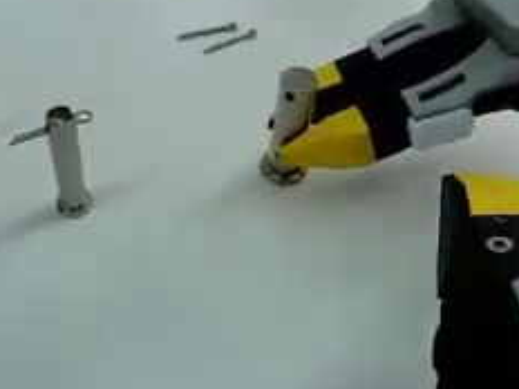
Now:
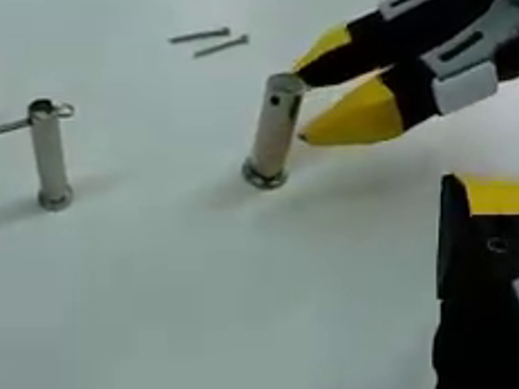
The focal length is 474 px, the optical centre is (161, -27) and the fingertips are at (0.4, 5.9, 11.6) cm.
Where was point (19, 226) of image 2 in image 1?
[35, 235]
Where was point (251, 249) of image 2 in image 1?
[266, 249]
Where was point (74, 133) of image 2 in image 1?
[90, 136]
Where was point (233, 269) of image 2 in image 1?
[255, 269]
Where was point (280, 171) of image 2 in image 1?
[298, 166]
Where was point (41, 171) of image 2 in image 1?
[59, 178]
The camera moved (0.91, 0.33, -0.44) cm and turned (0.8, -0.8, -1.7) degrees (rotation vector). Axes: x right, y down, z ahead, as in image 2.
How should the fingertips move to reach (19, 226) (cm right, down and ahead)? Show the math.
Match in image 1: (35, 235)
Lens distortion: too large to triangulate
Estimated depth ≈ 20.2 cm
Right of the camera ≈ -7.0 cm
Down from the camera ≈ 12.5 cm
From the fingertips = (right, down, depth) − fingertips = (-7.0, 12.5, 20.2) − (0.4, 5.9, 11.6) = (-7.4, 6.6, 8.6) cm
Between the fingers? no
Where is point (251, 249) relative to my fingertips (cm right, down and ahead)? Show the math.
Match in image 1: (266, 249)
Lens distortion: too large to triangulate
Estimated depth ≈ 19.8 cm
Right of the camera ≈ 4.3 cm
Down from the camera ≈ 13.3 cm
From the fingertips = (right, down, depth) − fingertips = (4.3, 13.3, 19.8) − (0.4, 5.9, 11.6) = (3.9, 7.4, 8.2) cm
Between the fingers? no
